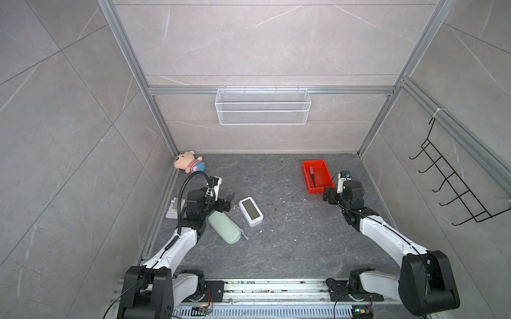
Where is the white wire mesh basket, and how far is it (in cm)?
(231, 110), 90.2 cm
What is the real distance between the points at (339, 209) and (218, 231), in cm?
60.5
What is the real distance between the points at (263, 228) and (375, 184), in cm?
73.1
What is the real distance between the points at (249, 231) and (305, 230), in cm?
26.6
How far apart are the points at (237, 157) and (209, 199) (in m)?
0.503
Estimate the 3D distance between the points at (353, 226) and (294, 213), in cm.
35.0
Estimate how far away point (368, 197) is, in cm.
103.8
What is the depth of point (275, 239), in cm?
88.5
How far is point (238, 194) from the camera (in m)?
1.038
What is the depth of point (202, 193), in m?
0.671
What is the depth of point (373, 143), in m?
1.184
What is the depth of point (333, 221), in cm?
94.4
